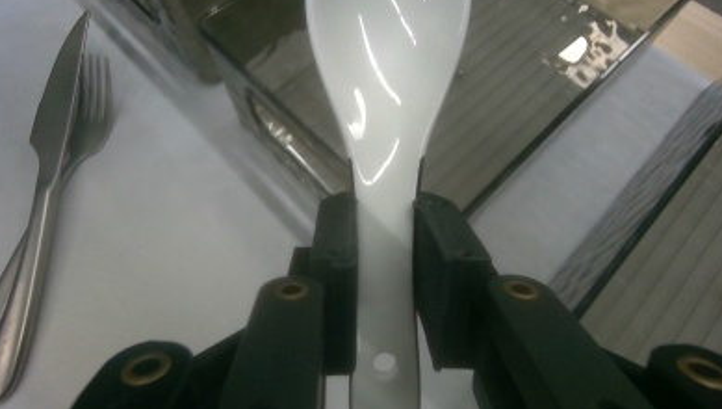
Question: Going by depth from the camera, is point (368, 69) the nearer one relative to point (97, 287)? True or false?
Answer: True

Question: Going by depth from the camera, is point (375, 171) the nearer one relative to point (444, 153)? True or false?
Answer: True

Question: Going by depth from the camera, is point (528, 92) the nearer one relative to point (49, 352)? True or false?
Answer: False

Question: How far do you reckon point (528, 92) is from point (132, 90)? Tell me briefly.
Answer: Measured point to point, point (528, 92) and point (132, 90) are 264mm apart.

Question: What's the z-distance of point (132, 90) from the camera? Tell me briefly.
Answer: From the viewpoint of this photo, point (132, 90) is 263mm away.

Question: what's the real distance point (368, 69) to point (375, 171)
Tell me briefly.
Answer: Taking depth into account, point (368, 69) and point (375, 171) are 23mm apart.

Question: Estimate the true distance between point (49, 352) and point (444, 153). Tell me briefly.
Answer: The segment joining point (49, 352) and point (444, 153) has a length of 239mm.

